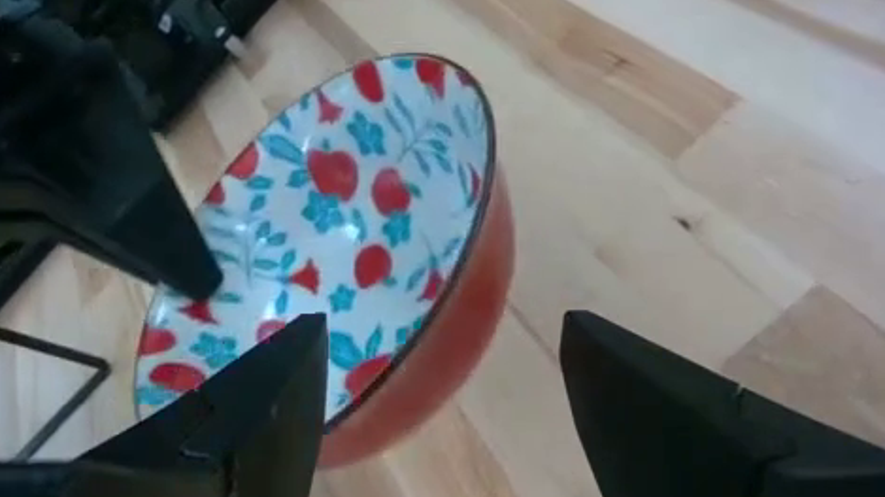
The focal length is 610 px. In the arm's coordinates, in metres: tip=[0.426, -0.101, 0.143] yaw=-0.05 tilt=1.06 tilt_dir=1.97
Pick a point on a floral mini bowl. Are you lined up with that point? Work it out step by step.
Floral mini bowl: at (355, 214)
Going straight down, the gripper lands at: (688, 473)
Gap right in the picture ≈ -0.053 m
Gap up in the picture ≈ 0.066 m
Picture right, in the arm's axes = (cos(yaw), sin(yaw)) = (cos(-0.05), sin(-0.05)) = (0.999, -0.050)
Picture up, in the arm's axes = (-sin(yaw), cos(yaw)) = (0.050, 0.999)
Move = gap right * picture right + gap up * picture up = -0.053 * (0.999, -0.050) + 0.066 * (0.050, 0.999) = (-0.050, 0.069) m
New position = tip + move = (0.426, -0.101) + (-0.050, 0.069) = (0.376, -0.032) m
Length of the move = sqrt((-0.050)^2 + 0.069^2) = 0.085 m
Lined up (within 0.02 m)? 0.085 >= 0.02, so no
